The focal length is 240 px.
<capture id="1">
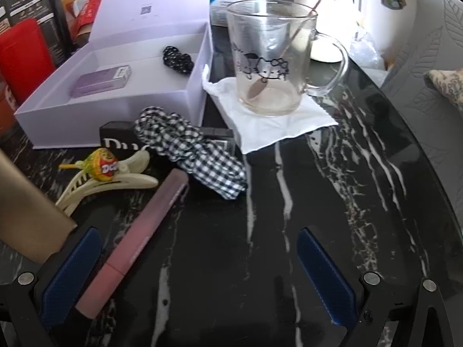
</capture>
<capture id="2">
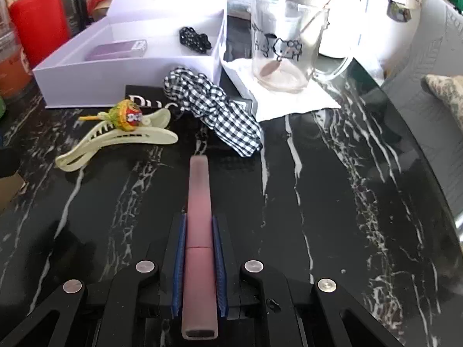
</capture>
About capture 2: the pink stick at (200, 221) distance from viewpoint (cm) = 12
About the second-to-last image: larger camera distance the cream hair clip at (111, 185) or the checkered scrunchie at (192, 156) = cream hair clip
